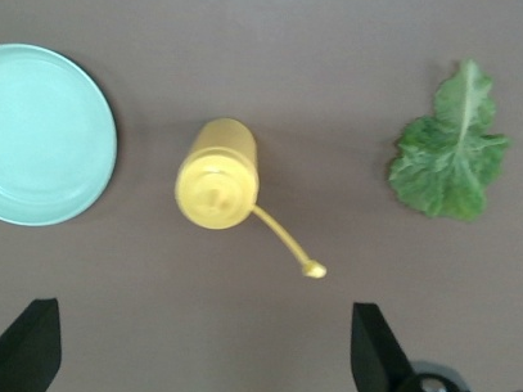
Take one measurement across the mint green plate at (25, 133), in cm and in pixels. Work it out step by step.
Real size ~ 19.7 cm
Edge pixels: (25, 45), (25, 224)
Apparent size = 224 - 45 = 179 px
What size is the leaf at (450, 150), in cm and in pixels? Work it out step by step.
Real size ~ 16.0 cm
Edge pixels: (425, 213), (483, 73)
Apparent size = sqrt((483 - 425)**2 + (213 - 73)**2) = 152 px
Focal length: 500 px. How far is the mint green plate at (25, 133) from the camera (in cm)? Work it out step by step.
Depth = focal length * real size / apparent size = 500 * 19.7 / 179 = 55.0 cm
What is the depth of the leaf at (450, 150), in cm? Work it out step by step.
Depth = focal length * real size / apparent size = 500 * 16.0 / 152 = 52.6 cm
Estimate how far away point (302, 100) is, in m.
0.534
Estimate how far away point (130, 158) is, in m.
0.555
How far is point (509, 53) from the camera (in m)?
0.515
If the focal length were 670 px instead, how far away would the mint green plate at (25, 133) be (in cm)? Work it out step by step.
Depth = focal length * real size / apparent size = 670 * 19.7 / 179 = 73.7 cm
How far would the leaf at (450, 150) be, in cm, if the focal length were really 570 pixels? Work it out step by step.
Depth = focal length * real size / apparent size = 570 * 16.0 / 152 = 60.0 cm
